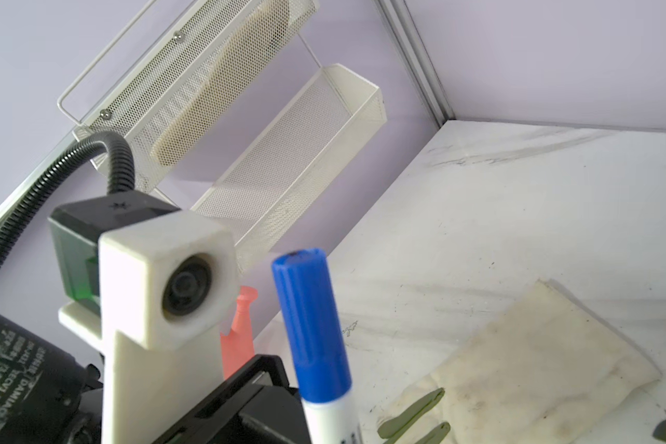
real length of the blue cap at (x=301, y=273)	3.5 cm
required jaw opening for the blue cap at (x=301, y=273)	1.2 cm
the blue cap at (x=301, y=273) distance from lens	7.7 cm
